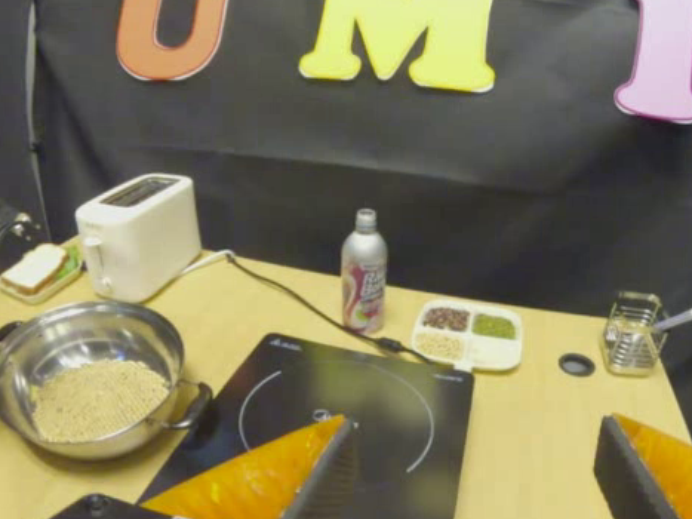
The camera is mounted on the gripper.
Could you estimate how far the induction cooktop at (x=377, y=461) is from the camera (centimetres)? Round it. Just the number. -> 43
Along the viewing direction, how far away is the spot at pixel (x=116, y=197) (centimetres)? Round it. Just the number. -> 80
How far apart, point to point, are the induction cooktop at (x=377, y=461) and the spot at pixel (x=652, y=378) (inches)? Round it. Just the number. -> 17
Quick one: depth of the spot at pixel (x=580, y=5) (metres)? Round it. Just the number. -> 0.64
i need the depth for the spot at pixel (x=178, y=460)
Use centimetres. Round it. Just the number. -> 42
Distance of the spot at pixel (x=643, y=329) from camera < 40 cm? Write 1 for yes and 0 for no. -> 0
